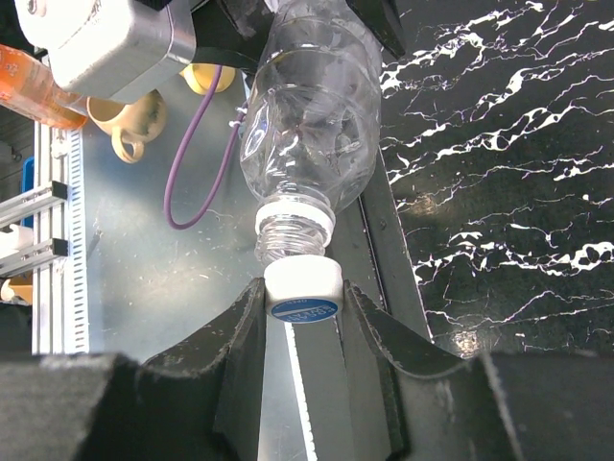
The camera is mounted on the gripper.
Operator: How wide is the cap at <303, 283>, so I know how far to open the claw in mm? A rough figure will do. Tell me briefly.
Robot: 26 millimeters
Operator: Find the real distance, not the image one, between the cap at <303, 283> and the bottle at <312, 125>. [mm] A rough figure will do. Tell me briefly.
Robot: 66 millimeters or so.
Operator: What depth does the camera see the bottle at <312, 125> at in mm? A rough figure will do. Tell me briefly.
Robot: Close to 152 millimeters.
